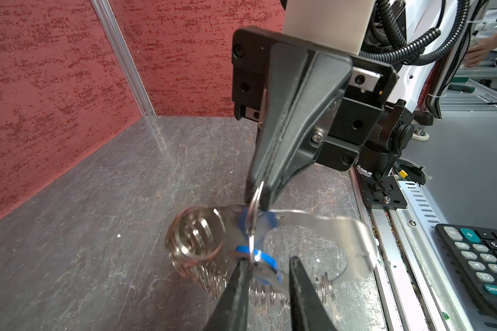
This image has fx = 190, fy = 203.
### How far to the side of the end effector does the silver key at [495, 268] lie in centimeters?
28.4 to the right

### How far in the gripper's pointing direction does the silver key at [495, 268] lie beyond the fingertips in centimeters? Just the number.
9.5

### Along the gripper's own up/down axis, how far is the silver key at [495, 268] from the gripper's pointing line in centimeters?
13.8 down

